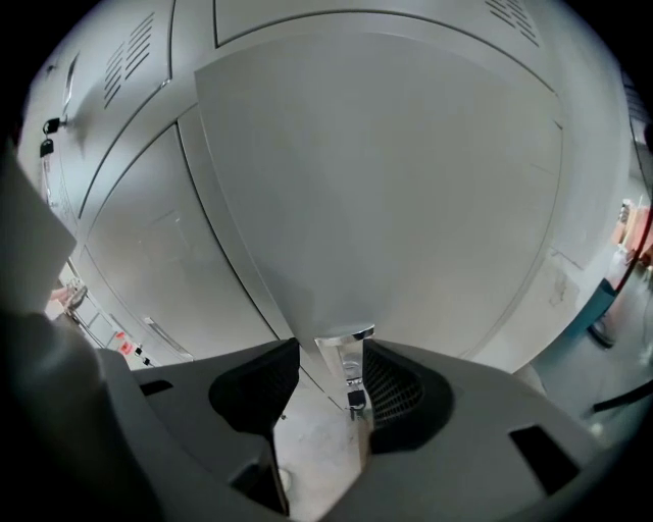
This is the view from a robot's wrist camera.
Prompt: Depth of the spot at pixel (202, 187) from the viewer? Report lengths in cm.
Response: Depth: 7.7 centimeters.

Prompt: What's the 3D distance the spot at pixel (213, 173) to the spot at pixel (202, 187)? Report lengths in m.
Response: approx 0.015 meters

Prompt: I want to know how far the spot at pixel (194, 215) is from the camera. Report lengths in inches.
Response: Its depth is about 3.1 inches.

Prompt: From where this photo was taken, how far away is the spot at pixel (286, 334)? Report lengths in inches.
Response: About 4.8 inches from the camera.

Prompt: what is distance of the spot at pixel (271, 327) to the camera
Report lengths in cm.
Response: The spot at pixel (271, 327) sits about 12.4 centimeters away.

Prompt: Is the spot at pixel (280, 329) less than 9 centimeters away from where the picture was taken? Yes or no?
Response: no

